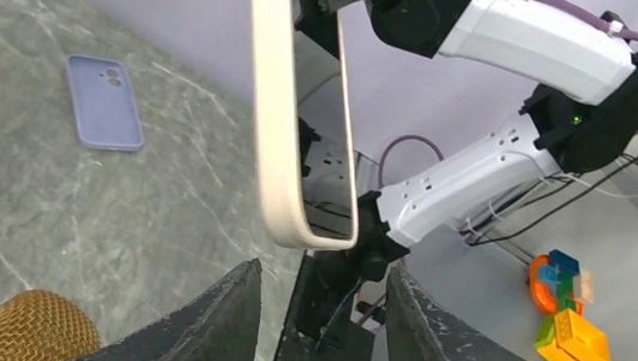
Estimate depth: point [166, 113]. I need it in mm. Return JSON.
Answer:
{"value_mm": 739}
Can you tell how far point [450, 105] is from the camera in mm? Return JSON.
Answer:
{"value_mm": 837}
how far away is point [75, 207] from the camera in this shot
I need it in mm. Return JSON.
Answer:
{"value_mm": 576}
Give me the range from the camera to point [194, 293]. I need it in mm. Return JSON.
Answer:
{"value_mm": 588}
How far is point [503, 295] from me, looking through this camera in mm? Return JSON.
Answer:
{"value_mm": 913}
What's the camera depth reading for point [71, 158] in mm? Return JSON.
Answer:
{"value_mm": 613}
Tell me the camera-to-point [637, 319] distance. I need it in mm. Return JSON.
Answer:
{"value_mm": 1214}
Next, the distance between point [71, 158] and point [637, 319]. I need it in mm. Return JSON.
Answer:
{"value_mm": 1279}
